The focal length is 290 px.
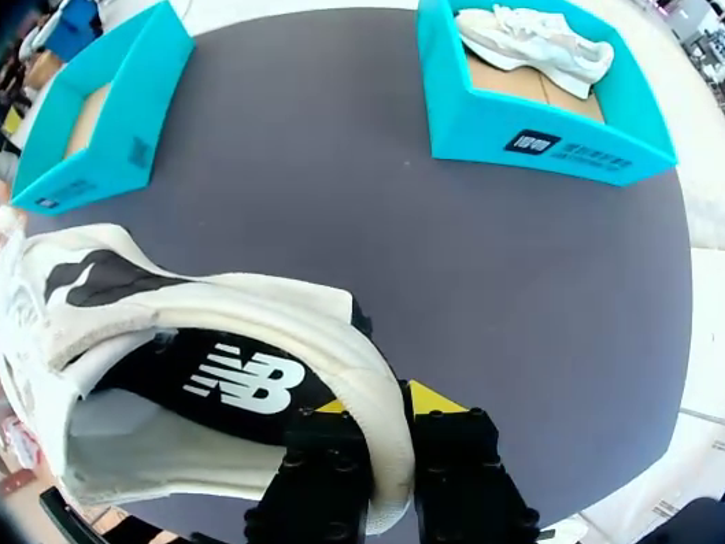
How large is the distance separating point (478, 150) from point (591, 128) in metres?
0.138

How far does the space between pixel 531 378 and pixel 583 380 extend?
106 mm

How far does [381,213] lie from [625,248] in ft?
1.342

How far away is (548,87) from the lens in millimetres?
339

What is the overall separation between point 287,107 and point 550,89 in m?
0.424

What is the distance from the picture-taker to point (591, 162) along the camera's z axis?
0.276 meters

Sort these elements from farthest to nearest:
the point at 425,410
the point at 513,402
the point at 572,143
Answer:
1. the point at 513,402
2. the point at 572,143
3. the point at 425,410

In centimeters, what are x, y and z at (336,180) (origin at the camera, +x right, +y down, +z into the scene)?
(-3.2, -10.9, 33.2)

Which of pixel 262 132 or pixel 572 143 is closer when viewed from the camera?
pixel 572 143

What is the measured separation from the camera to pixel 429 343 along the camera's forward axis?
32.1 centimetres

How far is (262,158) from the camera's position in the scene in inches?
13.12

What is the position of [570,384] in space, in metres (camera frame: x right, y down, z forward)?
(0.299, 0.165, 0.316)

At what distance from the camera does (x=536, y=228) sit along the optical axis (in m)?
0.329

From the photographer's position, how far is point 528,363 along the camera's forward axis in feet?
1.047

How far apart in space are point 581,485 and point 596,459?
60mm

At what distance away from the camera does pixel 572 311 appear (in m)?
0.322

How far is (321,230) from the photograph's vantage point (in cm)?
32.8

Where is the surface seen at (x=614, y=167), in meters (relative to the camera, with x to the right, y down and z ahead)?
(0.350, -0.152, 0.271)

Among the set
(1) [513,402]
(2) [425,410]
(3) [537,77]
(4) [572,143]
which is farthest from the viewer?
(3) [537,77]

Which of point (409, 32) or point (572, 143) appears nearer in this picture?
point (572, 143)

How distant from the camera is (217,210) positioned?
1.082ft

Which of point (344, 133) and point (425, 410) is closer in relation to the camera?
point (425, 410)

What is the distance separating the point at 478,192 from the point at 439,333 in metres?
0.182
